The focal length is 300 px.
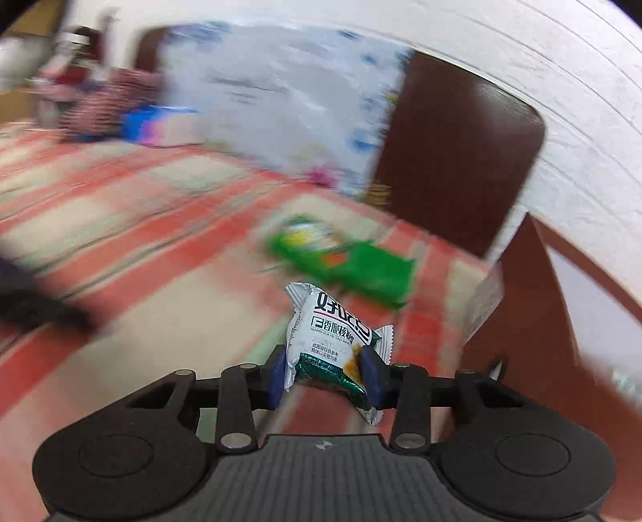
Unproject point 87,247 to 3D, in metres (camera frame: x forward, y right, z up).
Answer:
(0.193, -0.205, 0.030)

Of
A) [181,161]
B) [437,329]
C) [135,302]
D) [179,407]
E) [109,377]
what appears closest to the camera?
[179,407]

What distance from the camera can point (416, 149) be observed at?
1.192ft

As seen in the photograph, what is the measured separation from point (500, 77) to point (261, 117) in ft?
1.217

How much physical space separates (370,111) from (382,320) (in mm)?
297

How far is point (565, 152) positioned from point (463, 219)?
19.8 centimetres

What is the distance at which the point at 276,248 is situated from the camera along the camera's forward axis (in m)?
0.244

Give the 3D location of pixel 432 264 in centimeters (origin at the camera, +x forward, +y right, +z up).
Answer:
(31.4, 11.7, 1.9)

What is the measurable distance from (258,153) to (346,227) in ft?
0.779

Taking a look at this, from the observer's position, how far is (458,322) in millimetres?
247

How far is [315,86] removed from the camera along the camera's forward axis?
0.368 metres

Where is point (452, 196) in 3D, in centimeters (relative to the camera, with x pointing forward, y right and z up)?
(37.3, 17.4, 11.7)

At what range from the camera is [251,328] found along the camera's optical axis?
0.189 m

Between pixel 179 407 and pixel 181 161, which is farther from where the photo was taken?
pixel 181 161

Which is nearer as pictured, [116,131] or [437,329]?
[437,329]

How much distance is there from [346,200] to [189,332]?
29.2 centimetres

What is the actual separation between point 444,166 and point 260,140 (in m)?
0.290

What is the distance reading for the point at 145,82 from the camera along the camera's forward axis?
38.0 centimetres

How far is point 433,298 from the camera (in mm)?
266

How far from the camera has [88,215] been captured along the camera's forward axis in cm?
22.6

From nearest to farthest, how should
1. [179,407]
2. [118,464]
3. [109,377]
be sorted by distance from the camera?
[118,464] → [179,407] → [109,377]

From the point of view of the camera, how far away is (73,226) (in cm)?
20.6

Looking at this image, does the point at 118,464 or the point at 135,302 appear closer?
the point at 118,464
